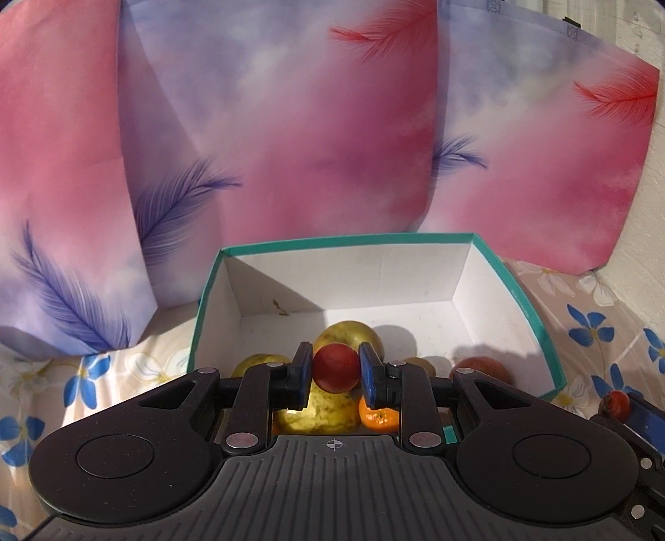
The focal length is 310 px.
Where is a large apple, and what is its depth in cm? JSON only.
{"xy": [352, 333], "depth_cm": 28.3}
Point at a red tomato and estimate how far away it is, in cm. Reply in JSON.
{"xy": [336, 363], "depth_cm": 12.6}
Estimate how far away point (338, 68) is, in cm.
28.5
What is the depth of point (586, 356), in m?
0.303
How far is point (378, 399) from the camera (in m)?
0.098
